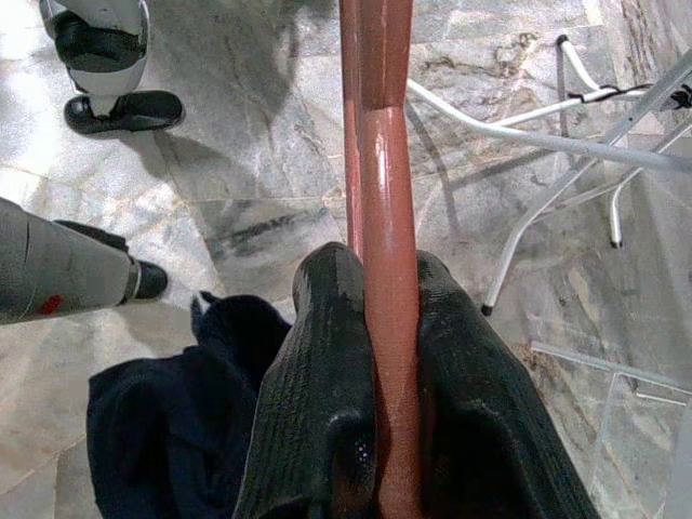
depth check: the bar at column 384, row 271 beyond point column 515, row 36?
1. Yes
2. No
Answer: 2
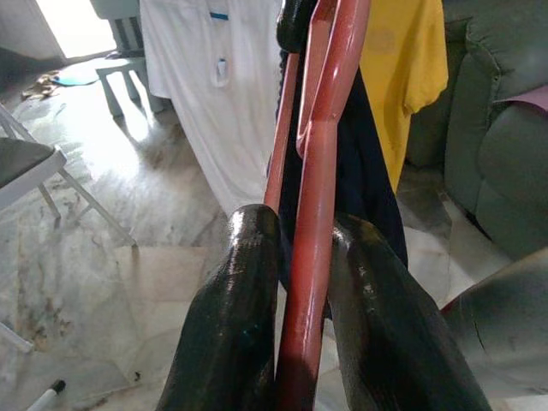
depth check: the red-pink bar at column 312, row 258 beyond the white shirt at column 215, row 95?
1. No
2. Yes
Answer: 1
